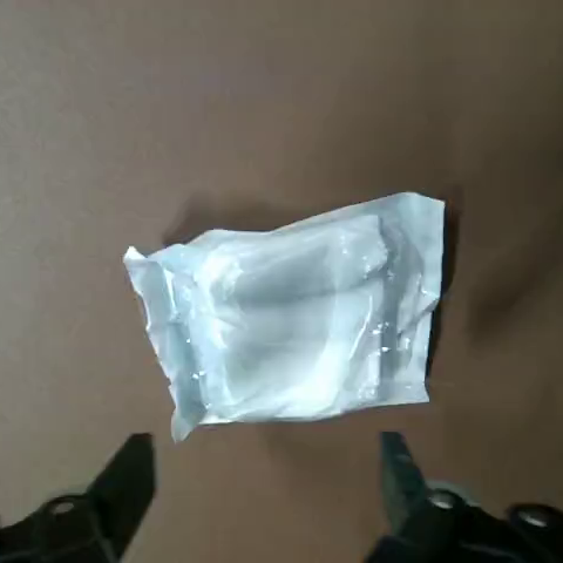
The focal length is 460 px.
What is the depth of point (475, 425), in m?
0.221
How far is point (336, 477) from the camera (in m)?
0.230
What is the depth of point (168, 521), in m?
0.236
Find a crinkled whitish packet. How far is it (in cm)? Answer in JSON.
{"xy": [290, 314], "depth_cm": 16.7}
